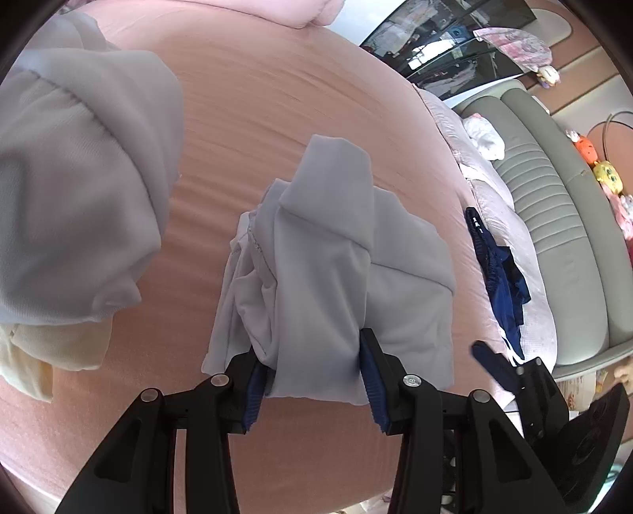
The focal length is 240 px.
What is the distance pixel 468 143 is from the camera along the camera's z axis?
736mm

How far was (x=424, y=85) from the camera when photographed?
57.60 inches

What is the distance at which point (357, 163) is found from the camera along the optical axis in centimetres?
11.7

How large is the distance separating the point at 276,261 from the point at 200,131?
0.550 feet

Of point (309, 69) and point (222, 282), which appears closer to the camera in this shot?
point (222, 282)

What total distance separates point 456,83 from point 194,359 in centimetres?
238.5

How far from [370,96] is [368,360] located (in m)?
0.564

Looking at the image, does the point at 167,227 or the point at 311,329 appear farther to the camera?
the point at 167,227

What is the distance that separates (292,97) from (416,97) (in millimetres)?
890

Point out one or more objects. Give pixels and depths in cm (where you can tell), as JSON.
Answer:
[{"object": "grey-green sofa", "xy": [554, 218]}, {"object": "pink bedsheet", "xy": [276, 99], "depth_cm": 25.1}, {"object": "folded light grey garment", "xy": [328, 272], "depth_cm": 10.2}, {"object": "navy garment", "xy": [498, 276], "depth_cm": 39.6}, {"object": "bigger grey garment", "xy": [71, 178]}]

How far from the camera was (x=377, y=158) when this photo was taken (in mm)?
319

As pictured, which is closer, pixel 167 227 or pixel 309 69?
pixel 167 227

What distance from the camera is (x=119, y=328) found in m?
0.104

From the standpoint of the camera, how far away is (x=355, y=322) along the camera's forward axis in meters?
0.104

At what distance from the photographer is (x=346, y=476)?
139mm

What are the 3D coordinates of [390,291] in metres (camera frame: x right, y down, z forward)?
(0.040, 0.011, 0.121)

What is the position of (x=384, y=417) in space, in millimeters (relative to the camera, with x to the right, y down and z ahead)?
(23, 47, 65)

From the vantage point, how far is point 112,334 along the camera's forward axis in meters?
0.101
